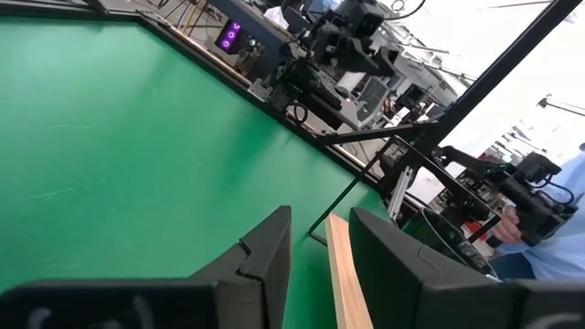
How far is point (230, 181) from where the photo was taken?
1.050 ft

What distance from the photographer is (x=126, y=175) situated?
241 mm

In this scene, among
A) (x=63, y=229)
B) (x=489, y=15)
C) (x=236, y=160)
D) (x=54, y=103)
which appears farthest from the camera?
(x=489, y=15)

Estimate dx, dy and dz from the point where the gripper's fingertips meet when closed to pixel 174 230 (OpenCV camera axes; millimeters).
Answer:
(-105, 30, 122)

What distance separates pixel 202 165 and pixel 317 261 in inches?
6.20

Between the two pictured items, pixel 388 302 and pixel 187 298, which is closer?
pixel 187 298

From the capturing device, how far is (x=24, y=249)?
0.534 ft

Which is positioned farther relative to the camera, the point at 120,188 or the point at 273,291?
the point at 120,188

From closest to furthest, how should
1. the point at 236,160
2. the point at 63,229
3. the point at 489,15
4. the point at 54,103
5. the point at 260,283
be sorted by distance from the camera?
the point at 260,283 < the point at 63,229 < the point at 54,103 < the point at 236,160 < the point at 489,15

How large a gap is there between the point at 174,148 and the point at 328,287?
20.9cm

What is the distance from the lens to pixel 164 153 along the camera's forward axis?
11.24 inches

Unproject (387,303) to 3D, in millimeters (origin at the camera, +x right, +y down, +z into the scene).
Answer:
(23, 34, 73)

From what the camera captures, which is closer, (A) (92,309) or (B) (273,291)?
(A) (92,309)

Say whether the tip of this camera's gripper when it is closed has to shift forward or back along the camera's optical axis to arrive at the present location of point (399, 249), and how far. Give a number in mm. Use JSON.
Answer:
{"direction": "back", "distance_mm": 38}

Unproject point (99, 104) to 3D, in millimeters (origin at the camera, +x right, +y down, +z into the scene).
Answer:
(-186, -60, 278)

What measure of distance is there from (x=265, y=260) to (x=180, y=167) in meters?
0.245

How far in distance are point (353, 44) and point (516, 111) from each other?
340.8cm

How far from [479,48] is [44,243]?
12.823ft

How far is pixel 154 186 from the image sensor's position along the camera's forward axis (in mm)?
250

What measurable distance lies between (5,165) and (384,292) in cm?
23.9

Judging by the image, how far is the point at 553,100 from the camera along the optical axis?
114.53 inches

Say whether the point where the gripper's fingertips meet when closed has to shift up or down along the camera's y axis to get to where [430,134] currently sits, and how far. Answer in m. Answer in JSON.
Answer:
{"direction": "up", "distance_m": 0.094}

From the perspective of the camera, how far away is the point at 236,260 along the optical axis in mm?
66

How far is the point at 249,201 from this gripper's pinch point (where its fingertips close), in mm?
214

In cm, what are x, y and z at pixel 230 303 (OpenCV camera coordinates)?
(-0.9, 1.8, 3.9)

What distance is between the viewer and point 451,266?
6.4cm

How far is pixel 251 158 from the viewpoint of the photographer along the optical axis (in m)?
0.381
